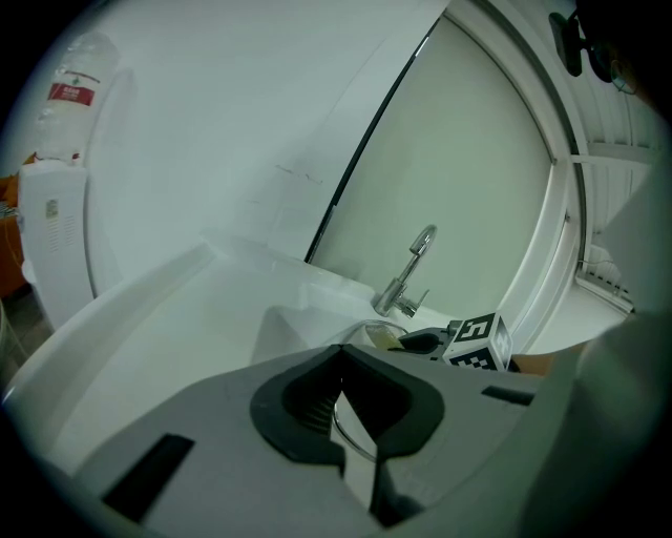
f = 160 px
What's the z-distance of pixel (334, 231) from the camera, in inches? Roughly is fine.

about 21 inches

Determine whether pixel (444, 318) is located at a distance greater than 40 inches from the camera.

no

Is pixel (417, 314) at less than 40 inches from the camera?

yes

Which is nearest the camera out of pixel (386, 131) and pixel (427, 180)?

pixel (386, 131)

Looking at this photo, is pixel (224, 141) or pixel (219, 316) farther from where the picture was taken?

pixel (224, 141)

